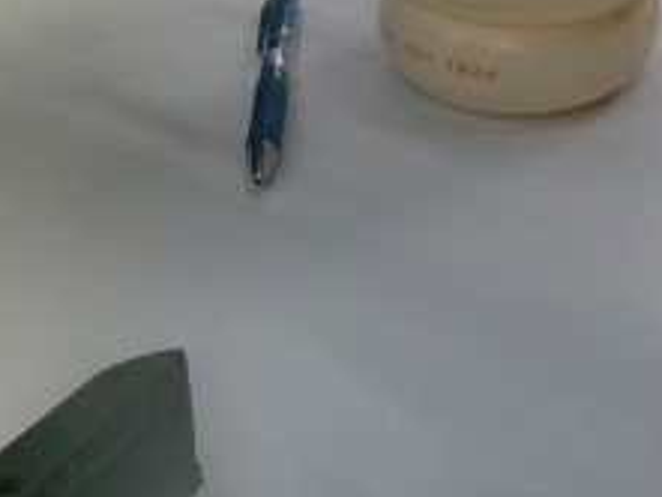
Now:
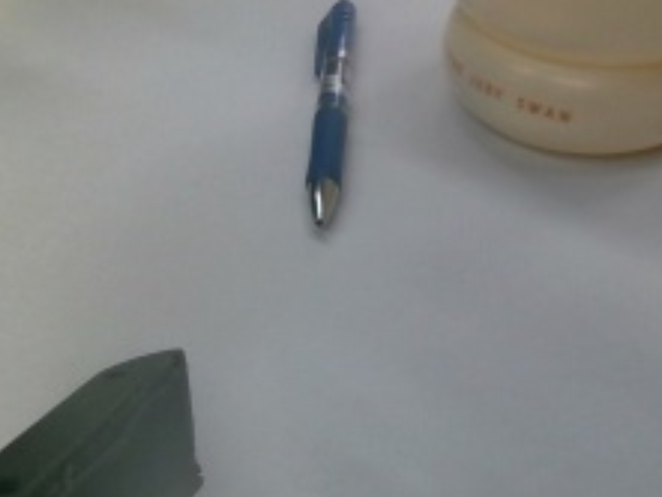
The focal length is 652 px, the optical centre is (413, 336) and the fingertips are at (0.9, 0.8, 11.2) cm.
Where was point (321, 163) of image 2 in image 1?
[261, 129]
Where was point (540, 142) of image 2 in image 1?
[469, 103]
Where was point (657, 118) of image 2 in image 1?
[582, 76]
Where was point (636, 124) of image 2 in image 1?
[562, 82]
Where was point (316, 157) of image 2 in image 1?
[256, 124]
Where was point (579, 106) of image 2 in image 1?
[505, 65]
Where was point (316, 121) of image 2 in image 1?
[257, 91]
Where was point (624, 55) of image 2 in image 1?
[547, 14]
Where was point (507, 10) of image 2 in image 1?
out of view
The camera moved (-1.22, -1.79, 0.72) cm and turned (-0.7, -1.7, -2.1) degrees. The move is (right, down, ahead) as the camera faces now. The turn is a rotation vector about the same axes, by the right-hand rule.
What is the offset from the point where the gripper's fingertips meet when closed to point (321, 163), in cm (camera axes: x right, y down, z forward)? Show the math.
Match in image 1: (261, 129)
Lens distortion: small
With the camera's turn undone = (261, 129) rotated by (0.7, 1.7, 2.1) degrees = (288, 116)
Disparity in y = 116 - 163 = -47 px
Pixels from centre = 116 - 336 = -220 px
Depth = (focal length * move down - pixels from centre * move ahead) / disparity = (652 * (-1.79) - (-220) * 0.72) / (-47) = (-1167.08 - (-158.4)) / (-47) = -1008.68 / (-47) = 21.5 cm
Right of the camera = (x - centre x) * depth / focal length = (321 - 413) * 21.5 / 652 = -3.0 cm
Down from the camera = (y - centre y) * depth / focal length = (163 - 336) * 21.5 / 652 = -5.7 cm
From the fingertips = (right, down, depth) - fingertips = (-3.0, -5.7, 21.5) - (0.9, 0.8, 11.2) = (-3.9, -6.5, 10.3) cm
Between the fingers? no
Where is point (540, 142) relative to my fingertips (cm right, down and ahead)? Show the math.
Match in image 1: (469, 103)
Lens distortion: small
With the camera's turn undone = (469, 103) rotated by (0.7, 1.7, 2.1) degrees = (498, 96)
Disparity in y = 96 - 142 = -46 px
Pixels from centre = 96 - 336 = -240 px
Depth = (focal length * move down - pixels from centre * move ahead) / disparity = (652 * (-1.79) - (-240) * 0.72) / (-46) = (-1167.08 - (-172.8)) / (-46) = -994.28 / (-46) = 21.6 cm
Right of the camera = (x - centre x) * depth / focal length = (540 - 413) * 21.6 / 652 = 4.2 cm
Down from the camera = (y - centre y) * depth / focal length = (142 - 336) * 21.6 / 652 = -6.4 cm
From the fingertips = (right, down, depth) - fingertips = (4.2, -6.4, 21.6) - (0.9, 0.8, 11.2) = (3.3, -7.2, 10.4) cm
Between the fingers? no
